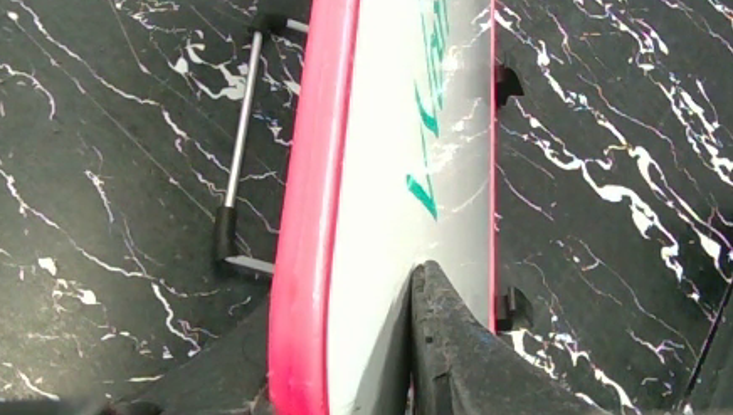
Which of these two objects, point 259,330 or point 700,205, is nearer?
point 259,330

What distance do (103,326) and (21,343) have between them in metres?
0.03

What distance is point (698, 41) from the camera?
585 mm

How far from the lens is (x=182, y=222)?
1.125ft

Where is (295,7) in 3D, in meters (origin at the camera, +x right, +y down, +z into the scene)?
(-0.041, -0.116, 0.419)

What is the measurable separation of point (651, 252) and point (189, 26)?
1.047 feet

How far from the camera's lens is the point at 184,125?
14.23 inches

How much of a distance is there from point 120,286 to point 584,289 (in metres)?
0.27

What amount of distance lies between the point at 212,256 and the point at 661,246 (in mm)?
299

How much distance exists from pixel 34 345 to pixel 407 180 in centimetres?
22.6

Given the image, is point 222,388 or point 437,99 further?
point 437,99

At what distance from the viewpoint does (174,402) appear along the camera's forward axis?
0.253 feet

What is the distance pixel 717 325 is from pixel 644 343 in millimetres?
69

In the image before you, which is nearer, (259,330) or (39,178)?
(259,330)

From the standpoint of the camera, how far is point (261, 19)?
405 mm

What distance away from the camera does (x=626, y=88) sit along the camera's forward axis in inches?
20.52

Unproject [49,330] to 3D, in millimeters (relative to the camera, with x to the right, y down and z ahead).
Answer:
(-131, 51, 302)

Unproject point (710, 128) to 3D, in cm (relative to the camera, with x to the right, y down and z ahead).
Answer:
(26.2, -6.0, 54.7)

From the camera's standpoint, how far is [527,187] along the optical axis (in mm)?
445

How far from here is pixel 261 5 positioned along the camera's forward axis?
16.11 inches

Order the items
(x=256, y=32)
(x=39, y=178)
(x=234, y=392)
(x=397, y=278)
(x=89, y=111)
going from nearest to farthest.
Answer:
(x=234, y=392), (x=397, y=278), (x=39, y=178), (x=89, y=111), (x=256, y=32)

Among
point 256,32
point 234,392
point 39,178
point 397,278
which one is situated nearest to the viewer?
point 234,392

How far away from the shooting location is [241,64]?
15.30 inches
